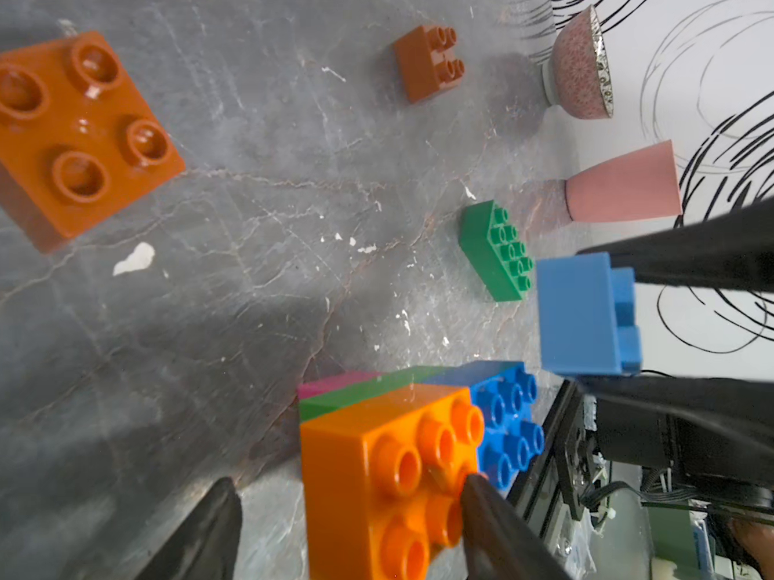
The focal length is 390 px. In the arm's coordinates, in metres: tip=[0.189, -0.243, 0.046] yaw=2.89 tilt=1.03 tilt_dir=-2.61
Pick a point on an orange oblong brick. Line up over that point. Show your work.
Orange oblong brick: at (388, 459)
Spot straight below the gripper: (347, 489)
Offset right in the image ≈ -0.010 m (as if seen from straight overhead; perspective puts the point's pixel right of the landing spot)
Offset up in the image ≈ 0.012 m
Image right, in the arm's axes = (cos(yaw), sin(yaw)) = (cos(2.89), sin(2.89)) = (-0.969, 0.249)
Image up, in the arm's axes = (-sin(yaw), cos(yaw)) = (-0.249, -0.969)
Move = offset right * image right + offset up * image up = -0.010 * (-0.969, 0.249) + 0.012 * (-0.249, -0.969) = (0.007, -0.014) m
New position = tip + move = (0.189, -0.243) + (0.007, -0.014) = (0.196, -0.257) m
Distance to move = sqrt(0.007^2 + (-0.014)^2) = 0.016 m
Lined up already (within 0.02 m)? 0.016 < 0.02, so yes
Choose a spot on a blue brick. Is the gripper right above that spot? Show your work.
Blue brick: at (585, 292)
Spot straight below the gripper: (347, 489)
Offset right in the image ≈ 0.050 m
Offset up in the image ≈ 0.046 m
Image right, in the arm's axes = (cos(yaw), sin(yaw)) = (cos(2.89), sin(2.89)) = (-0.969, 0.249)
Image up, in the arm's axes = (-sin(yaw), cos(yaw)) = (-0.249, -0.969)
Move = offset right * image right + offset up * image up = 0.050 * (-0.969, 0.249) + 0.046 * (-0.249, -0.969) = (-0.060, -0.032) m
New position = tip + move = (0.189, -0.243) + (-0.060, -0.032) = (0.129, -0.275) m
Distance to move = sqrt((-0.060)^2 + (-0.032)^2) = 0.068 m
Lined up (within 0.02 m)? 0.068 >= 0.02, so no
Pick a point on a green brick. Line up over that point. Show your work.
Green brick: at (493, 246)
Spot straight below the gripper: (347, 489)
Offset right in the image ≈ 0.158 m
Offset up in the image ≈ 0.087 m
Image right, in the arm's axes = (cos(yaw), sin(yaw)) = (cos(2.89), sin(2.89)) = (-0.969, 0.249)
Image up, in the arm's axes = (-sin(yaw), cos(yaw)) = (-0.249, -0.969)
Move = offset right * image right + offset up * image up = 0.158 * (-0.969, 0.249) + 0.087 * (-0.249, -0.969) = (-0.175, -0.045) m
New position = tip + move = (0.189, -0.243) + (-0.175, -0.045) = (0.014, -0.288) m
Distance to move = sqrt((-0.175)^2 + (-0.045)^2) = 0.181 m
Lined up already (within 0.02 m)? 0.181 >= 0.02, so no
